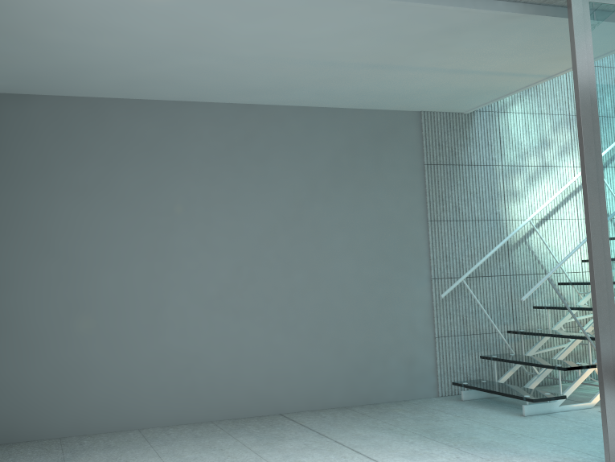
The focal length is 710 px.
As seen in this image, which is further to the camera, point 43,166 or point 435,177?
point 435,177

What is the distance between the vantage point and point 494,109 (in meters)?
5.33

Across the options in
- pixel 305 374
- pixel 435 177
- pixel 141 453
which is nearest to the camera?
pixel 141 453

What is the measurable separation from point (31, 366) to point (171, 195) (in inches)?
50.7

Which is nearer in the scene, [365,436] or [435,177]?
[365,436]

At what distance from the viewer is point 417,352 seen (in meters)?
4.94

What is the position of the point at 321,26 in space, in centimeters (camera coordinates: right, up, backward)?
(6, 95, -328)

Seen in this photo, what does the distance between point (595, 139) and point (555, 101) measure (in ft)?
8.54

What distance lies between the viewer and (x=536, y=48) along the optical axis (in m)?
3.80

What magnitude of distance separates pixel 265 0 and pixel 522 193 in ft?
10.1

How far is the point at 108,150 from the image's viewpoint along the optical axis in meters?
4.28

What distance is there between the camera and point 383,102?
4.80m

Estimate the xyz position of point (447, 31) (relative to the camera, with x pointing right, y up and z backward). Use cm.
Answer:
(68, 96, -346)

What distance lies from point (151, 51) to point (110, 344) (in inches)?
69.3

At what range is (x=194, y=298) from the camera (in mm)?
4410

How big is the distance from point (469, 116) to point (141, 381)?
2.96m

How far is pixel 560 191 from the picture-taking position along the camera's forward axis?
211 inches

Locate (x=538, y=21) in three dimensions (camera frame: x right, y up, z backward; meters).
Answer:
(1.09, 0.99, -3.38)

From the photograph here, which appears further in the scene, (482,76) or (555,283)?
(555,283)

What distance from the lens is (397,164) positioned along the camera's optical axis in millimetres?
5005

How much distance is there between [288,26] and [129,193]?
1.62 metres

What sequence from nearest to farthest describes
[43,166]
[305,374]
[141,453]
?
1. [141,453]
2. [43,166]
3. [305,374]

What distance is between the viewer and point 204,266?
445cm
